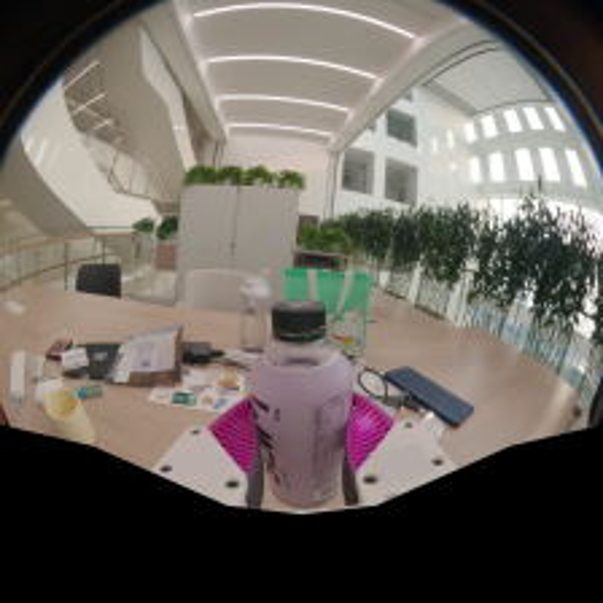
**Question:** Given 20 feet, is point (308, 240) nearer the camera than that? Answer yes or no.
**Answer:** Yes.

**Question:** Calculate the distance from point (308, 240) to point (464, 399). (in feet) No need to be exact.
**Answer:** 9 feet.

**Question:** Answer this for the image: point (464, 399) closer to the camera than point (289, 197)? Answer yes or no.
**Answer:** Yes.

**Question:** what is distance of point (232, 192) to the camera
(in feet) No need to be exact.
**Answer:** 9 feet.

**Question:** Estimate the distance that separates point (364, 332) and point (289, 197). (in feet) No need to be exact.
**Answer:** 8 feet.

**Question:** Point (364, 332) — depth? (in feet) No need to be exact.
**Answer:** 2 feet.

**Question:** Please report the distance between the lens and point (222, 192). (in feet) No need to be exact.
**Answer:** 8 feet.

